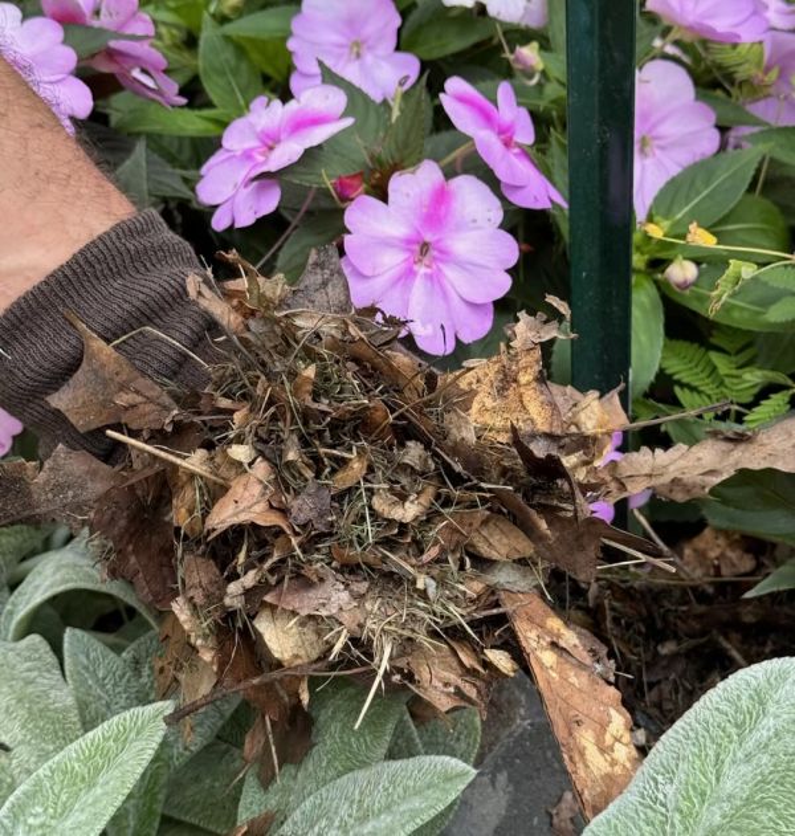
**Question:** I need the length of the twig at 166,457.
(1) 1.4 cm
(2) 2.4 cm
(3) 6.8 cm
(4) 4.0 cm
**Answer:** (4) 4.0 cm

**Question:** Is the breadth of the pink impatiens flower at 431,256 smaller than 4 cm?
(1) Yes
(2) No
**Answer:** (2) No

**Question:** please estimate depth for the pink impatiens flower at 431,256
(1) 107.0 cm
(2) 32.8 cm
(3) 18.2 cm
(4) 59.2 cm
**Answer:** (4) 59.2 cm

